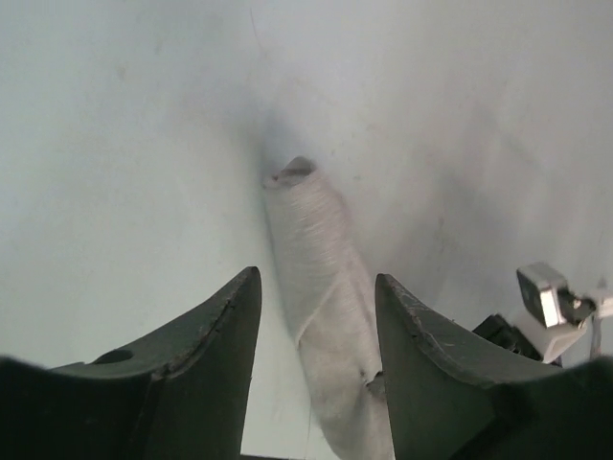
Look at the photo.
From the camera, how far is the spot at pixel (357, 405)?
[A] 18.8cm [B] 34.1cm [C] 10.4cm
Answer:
B
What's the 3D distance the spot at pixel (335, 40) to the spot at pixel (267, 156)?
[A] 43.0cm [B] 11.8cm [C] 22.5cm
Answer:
B
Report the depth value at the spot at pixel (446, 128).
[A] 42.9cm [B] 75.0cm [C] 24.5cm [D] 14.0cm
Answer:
A
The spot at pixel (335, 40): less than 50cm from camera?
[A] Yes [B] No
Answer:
A
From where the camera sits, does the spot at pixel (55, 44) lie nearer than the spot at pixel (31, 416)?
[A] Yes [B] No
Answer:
B
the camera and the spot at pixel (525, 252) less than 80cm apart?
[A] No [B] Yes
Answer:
B
